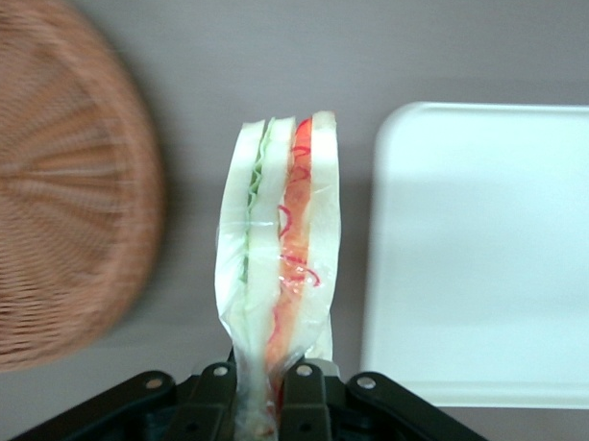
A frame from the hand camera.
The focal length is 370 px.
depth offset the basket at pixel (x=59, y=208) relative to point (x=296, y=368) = 18 cm
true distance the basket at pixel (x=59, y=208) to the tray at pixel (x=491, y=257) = 35 cm
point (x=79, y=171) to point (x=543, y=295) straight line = 39 cm
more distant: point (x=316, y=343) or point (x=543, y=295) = point (x=543, y=295)
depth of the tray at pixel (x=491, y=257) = 31 cm
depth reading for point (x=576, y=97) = 28 cm
